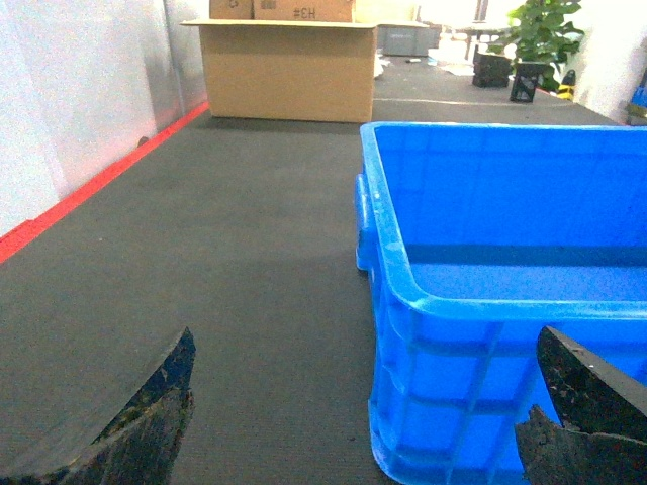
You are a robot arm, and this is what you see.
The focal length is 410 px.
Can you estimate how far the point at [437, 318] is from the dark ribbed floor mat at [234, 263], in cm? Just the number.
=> 37.4
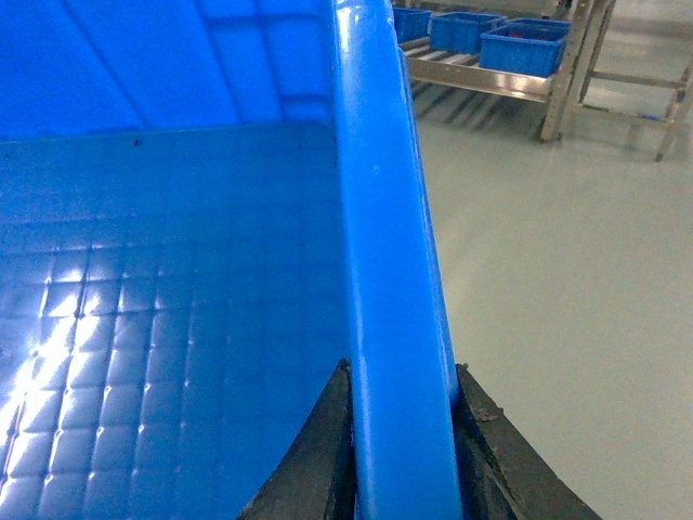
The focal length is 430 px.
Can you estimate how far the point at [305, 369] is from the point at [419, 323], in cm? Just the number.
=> 15.8
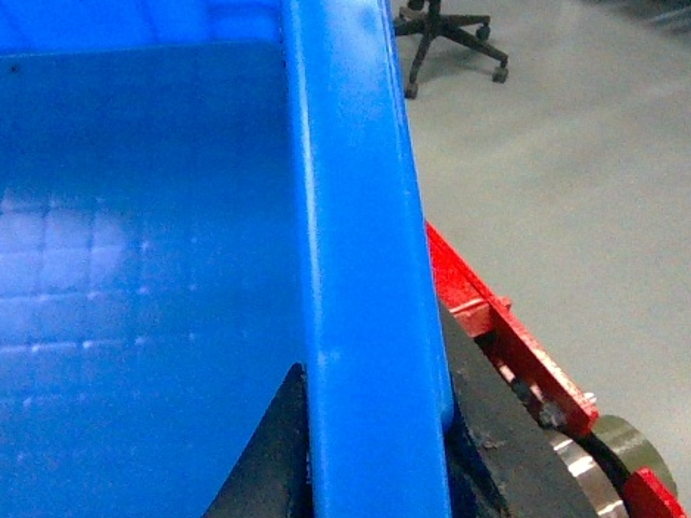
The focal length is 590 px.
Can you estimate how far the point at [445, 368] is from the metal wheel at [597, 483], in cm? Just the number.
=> 30.8
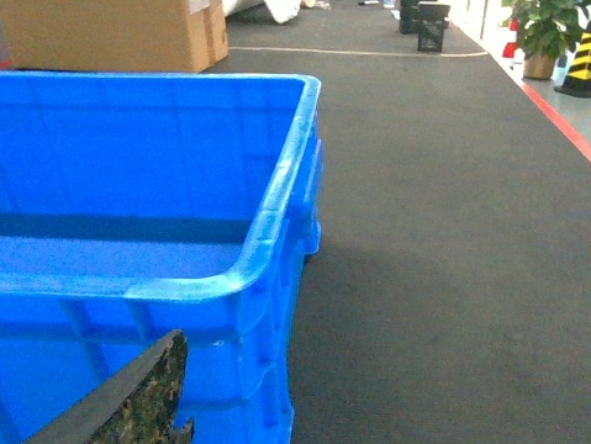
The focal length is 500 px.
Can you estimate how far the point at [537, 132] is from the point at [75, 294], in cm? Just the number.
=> 85.3
